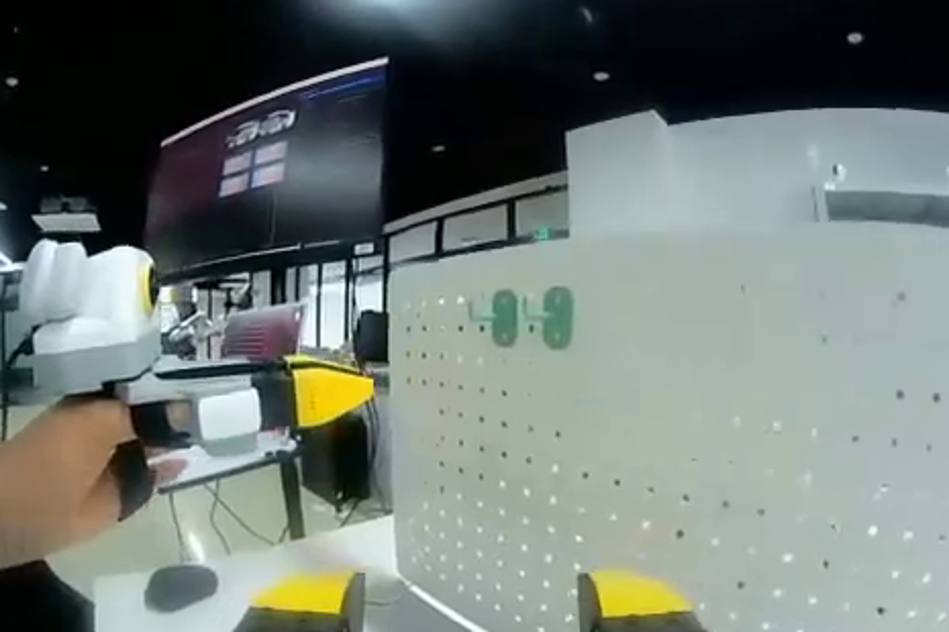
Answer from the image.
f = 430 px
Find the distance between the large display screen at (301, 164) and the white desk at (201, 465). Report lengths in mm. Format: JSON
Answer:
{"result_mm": 510}
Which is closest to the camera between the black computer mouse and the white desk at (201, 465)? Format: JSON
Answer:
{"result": "black computer mouse"}
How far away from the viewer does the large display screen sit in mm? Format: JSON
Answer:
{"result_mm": 613}
